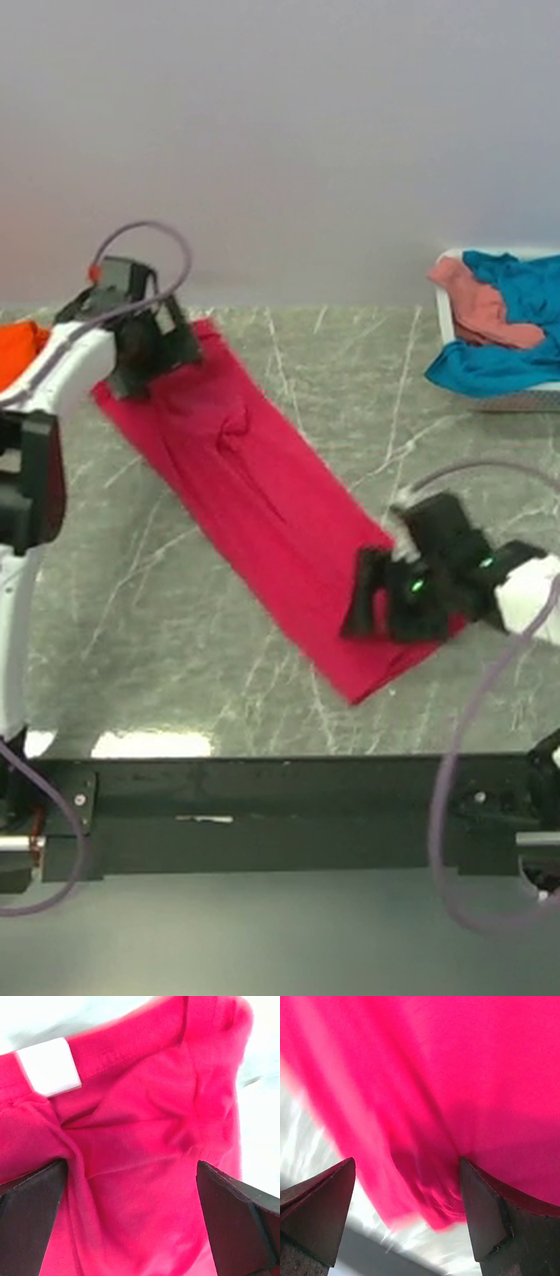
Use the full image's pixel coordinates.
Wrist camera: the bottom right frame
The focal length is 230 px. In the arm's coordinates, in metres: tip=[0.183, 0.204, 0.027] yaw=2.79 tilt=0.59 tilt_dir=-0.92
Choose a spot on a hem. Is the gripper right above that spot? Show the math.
Hem: at (440, 1216)
Where the gripper would land: (417, 1152)
Gap right in the image ≈ 0.022 m
Gap up in the image ≈ -0.057 m
Image right, in the arm's axes = (cos(yaw), sin(yaw)) = (cos(2.79), sin(2.79)) = (-0.939, 0.344)
Image up, in the arm's axes = (-sin(yaw), cos(yaw)) = (-0.344, -0.939)
Move = gap right · image right + gap up · image up = 0.022 · (-0.939, 0.344) + (-0.057) · (-0.344, -0.939) = (-0.001, 0.061) m
Target = tip + move = (0.183, 0.204) + (-0.001, 0.061) = (0.182, 0.265) m
Length of the move = √((-0.001)² + 0.061²) = 0.061 m
Lined up (within 0.02 m)? 0.061 ≥ 0.02, so no
